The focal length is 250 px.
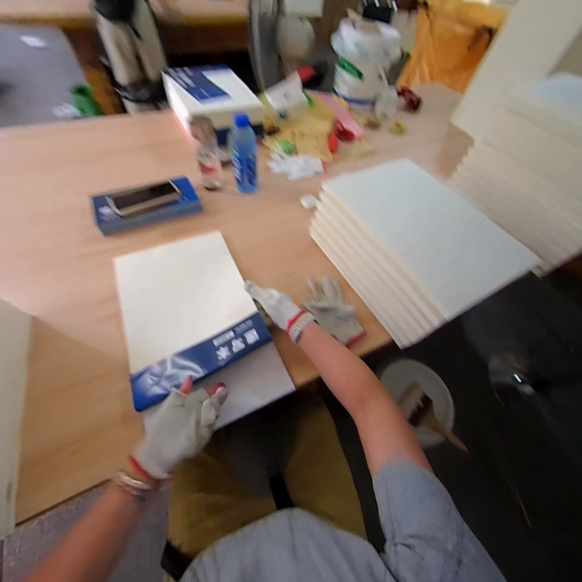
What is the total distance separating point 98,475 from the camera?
38.3 centimetres

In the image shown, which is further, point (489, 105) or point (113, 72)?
point (113, 72)

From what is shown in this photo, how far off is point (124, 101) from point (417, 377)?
8.282 ft

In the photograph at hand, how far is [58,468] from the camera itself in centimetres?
38.4

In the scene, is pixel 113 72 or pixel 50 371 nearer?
pixel 50 371

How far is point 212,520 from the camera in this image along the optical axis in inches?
20.25

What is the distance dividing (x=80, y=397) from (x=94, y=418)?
0.162 ft

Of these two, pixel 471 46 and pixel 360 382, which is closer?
pixel 360 382

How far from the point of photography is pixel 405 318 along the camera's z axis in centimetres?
48.5

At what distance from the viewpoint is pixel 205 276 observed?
564 millimetres

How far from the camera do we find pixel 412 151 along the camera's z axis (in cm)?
106.6

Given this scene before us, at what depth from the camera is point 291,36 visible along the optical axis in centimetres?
106.5

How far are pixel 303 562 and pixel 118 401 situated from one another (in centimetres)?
38.7

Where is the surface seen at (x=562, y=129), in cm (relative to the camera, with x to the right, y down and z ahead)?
(79.8, -47.5, 72.9)

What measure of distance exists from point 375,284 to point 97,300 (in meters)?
0.609

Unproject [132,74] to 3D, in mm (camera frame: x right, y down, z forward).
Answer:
(-1084, -1482, 1699)

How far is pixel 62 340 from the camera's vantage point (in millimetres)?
484

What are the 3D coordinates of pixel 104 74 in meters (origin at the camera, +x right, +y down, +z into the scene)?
(-1.283, -1.486, 1.704)

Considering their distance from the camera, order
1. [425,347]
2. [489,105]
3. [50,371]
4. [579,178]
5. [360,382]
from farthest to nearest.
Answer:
[425,347], [489,105], [579,178], [50,371], [360,382]

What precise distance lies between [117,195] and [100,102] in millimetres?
1862

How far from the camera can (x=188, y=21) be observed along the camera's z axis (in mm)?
1789

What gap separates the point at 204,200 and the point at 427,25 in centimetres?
228.6

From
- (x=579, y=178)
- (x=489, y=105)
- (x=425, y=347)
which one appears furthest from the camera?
(x=425, y=347)
